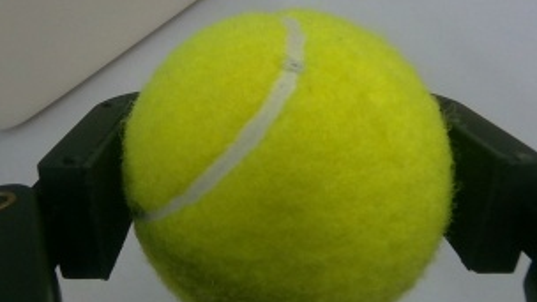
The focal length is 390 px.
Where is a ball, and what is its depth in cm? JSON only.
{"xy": [287, 159], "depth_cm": 6.2}
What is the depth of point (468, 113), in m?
0.090
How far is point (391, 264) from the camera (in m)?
0.065
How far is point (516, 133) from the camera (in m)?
0.228
